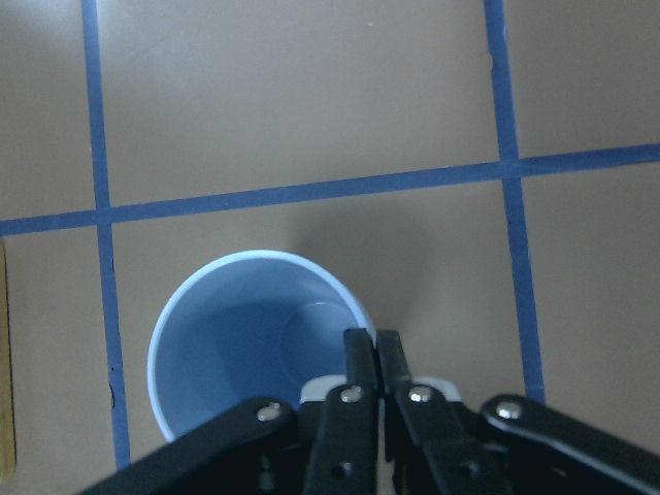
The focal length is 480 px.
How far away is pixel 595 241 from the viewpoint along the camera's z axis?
25.2 cm

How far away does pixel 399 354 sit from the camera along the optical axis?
0.145 meters

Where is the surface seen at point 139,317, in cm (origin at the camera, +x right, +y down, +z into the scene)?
(-12.0, 4.3, 29.2)

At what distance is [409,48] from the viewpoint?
0.269 meters

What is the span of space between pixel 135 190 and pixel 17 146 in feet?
0.288

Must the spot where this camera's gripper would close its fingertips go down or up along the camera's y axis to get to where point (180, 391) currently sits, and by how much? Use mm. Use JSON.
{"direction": "down", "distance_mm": 20}

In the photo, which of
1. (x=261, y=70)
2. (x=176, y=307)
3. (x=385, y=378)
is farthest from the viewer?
(x=261, y=70)

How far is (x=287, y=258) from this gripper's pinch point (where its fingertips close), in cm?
4.9

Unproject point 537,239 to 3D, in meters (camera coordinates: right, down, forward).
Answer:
(0.106, -0.003, 0.257)

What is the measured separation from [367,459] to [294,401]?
0.550 ft

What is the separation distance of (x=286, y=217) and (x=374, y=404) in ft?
0.591

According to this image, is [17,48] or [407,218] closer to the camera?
[407,218]

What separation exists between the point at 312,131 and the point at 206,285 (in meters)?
0.124

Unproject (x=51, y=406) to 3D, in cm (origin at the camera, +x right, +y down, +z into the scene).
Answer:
(-18.0, 10.1, 30.0)

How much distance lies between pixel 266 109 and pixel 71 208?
0.138m

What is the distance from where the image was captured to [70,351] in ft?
0.980

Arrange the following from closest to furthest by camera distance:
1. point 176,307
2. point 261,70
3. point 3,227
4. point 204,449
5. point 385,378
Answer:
point 204,449 → point 385,378 → point 176,307 → point 261,70 → point 3,227

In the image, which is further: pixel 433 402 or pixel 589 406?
pixel 589 406

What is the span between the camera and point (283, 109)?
0.917ft

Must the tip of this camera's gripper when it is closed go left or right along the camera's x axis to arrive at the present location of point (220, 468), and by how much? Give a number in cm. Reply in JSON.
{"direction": "left", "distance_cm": 3.5}

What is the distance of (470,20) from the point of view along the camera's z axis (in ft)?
0.865

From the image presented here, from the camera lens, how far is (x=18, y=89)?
307 millimetres

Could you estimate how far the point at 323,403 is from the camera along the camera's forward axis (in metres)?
0.113

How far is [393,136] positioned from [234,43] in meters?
0.110

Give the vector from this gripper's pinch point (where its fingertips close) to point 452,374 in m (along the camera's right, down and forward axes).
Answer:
(0.051, 0.032, 0.104)

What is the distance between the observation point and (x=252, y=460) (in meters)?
0.103

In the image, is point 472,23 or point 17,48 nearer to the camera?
point 472,23
